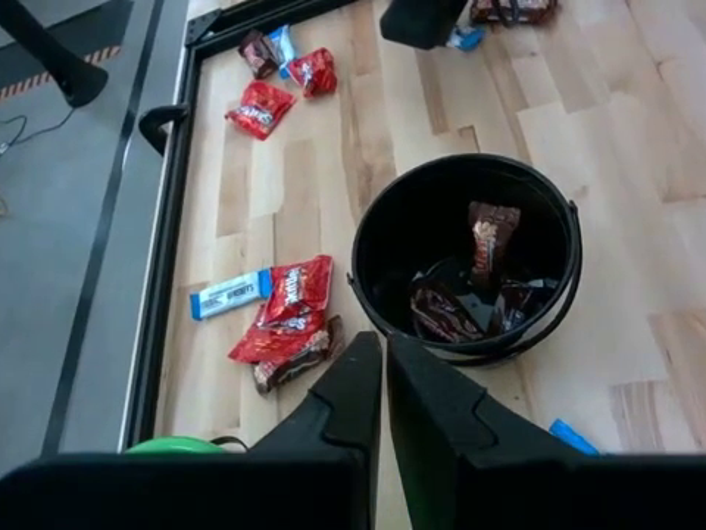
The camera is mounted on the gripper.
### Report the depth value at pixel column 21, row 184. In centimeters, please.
Approx. 234 centimeters

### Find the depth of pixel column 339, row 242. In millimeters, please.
Approx. 493 millimeters

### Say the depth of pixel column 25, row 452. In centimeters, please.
Approx. 157 centimeters

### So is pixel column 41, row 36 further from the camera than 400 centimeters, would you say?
No

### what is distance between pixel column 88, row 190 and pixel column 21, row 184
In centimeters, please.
Approx. 52 centimeters

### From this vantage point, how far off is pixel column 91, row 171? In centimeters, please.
Approx. 219 centimeters

